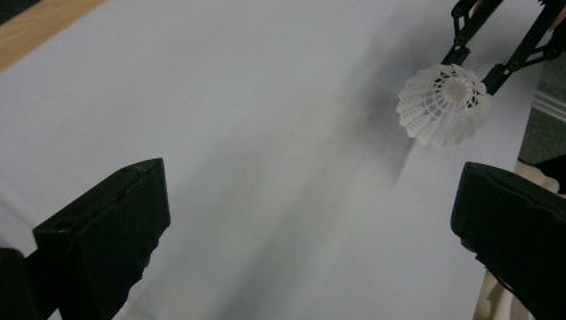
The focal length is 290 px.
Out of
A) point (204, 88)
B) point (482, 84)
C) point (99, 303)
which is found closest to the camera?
point (99, 303)

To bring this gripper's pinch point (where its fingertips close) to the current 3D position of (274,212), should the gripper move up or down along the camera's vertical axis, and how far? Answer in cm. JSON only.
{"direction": "down", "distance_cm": 3.8}

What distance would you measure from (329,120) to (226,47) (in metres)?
0.15

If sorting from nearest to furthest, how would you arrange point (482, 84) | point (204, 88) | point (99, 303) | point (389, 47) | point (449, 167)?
point (99, 303), point (482, 84), point (449, 167), point (204, 88), point (389, 47)

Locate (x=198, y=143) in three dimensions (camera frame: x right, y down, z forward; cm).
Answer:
(-8.2, -1.6, 27.9)

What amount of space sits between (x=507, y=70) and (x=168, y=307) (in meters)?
0.33

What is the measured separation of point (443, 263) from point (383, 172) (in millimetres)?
90

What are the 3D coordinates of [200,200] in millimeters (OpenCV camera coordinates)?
(-72, 35, 254)

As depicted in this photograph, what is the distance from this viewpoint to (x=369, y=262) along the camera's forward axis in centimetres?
23.7

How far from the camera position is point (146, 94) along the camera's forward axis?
0.987ft

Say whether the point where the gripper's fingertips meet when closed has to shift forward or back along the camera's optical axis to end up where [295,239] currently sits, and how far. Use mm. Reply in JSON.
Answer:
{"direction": "forward", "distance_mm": 129}

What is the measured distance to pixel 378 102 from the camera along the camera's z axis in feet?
1.01

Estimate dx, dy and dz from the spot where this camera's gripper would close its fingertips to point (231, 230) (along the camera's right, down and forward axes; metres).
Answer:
(-0.053, 0.051, 0.131)

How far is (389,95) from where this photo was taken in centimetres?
31.3

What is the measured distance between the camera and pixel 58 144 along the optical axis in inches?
10.68

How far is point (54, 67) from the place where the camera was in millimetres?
310

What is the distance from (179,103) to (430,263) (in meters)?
0.28

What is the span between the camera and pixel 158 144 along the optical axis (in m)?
0.28

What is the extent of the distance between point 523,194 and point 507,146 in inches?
11.13

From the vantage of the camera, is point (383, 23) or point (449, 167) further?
point (383, 23)

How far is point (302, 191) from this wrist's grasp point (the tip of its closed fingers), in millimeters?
149

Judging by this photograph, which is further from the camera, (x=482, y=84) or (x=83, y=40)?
(x=83, y=40)

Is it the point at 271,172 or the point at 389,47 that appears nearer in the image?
the point at 271,172

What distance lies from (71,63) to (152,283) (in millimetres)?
256

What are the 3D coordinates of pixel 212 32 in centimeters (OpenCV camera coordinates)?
(-8.4, -15.2, 34.4)

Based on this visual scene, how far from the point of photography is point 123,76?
1.016 ft

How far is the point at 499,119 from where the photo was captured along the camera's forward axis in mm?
305
